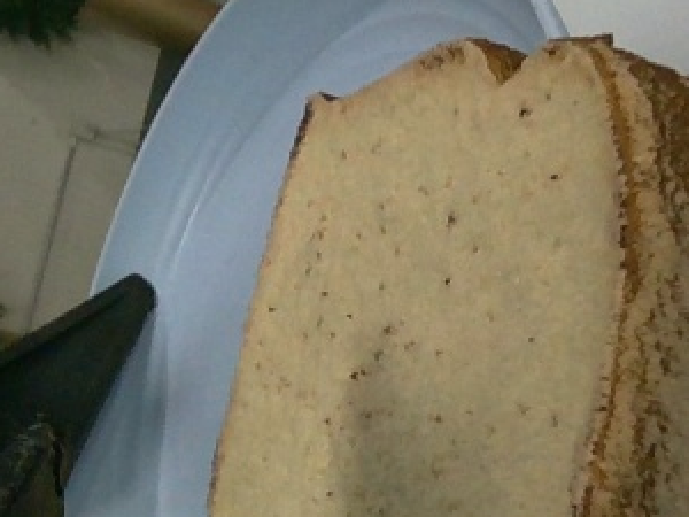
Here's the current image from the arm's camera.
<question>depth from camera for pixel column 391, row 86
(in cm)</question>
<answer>It's roughly 16.9cm from the lens.</answer>
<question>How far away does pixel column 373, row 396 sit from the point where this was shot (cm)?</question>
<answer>I'd say 14.7cm.</answer>
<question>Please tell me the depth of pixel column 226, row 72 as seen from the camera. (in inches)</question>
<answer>The camera is 10.3in from pixel column 226, row 72.</answer>
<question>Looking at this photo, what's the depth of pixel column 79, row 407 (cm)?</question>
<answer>26.1cm from the camera.</answer>
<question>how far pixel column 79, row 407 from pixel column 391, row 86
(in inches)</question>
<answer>About 5.7in apart.</answer>
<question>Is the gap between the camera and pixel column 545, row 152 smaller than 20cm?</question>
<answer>yes</answer>
